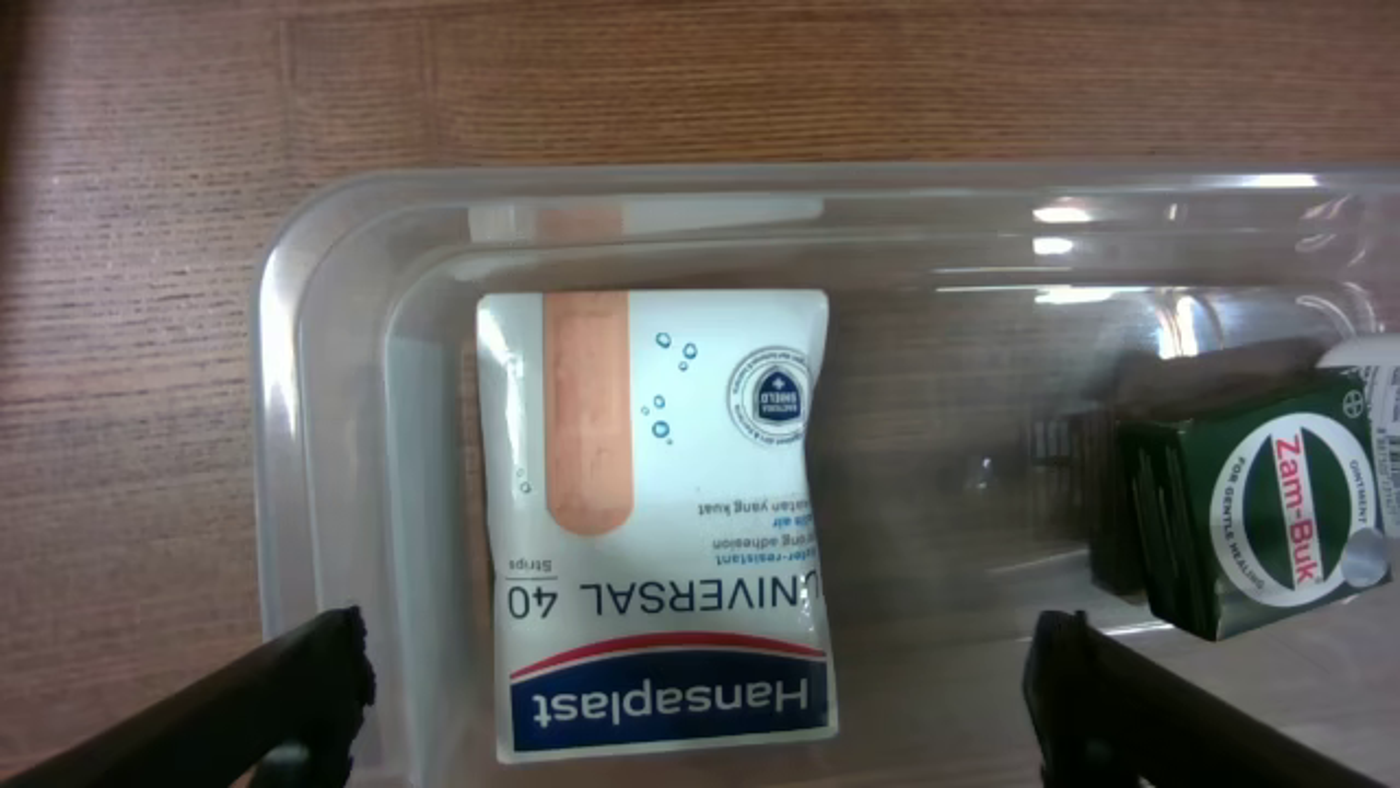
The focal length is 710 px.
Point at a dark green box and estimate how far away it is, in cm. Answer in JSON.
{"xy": [1247, 462], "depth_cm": 19.4}
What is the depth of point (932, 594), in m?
0.217
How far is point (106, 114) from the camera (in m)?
0.179
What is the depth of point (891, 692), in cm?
21.6
